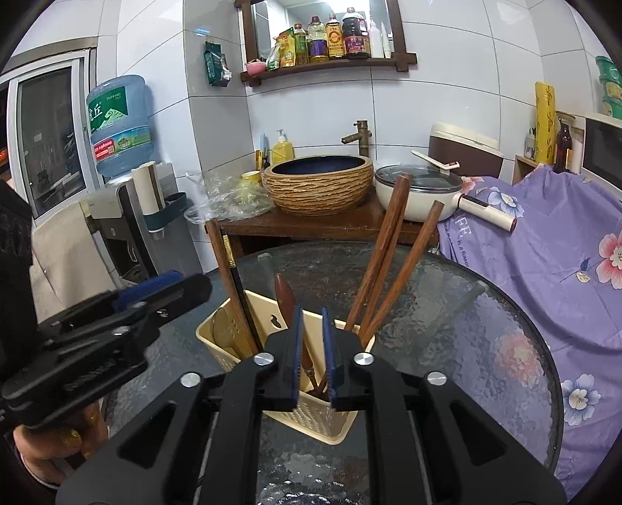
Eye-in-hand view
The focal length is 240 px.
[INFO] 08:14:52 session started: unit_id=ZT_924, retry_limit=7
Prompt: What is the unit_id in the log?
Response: ZT_924

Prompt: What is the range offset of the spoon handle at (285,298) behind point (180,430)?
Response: 14.8 cm

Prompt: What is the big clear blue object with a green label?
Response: A large water bottle

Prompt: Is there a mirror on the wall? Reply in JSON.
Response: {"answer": "yes"}

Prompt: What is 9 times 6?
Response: 54

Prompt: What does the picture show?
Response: A gripper reaches towards a cream basket of wooden utensils on a round glass table, with a basin, a pan and a purple floral cloth behind it.

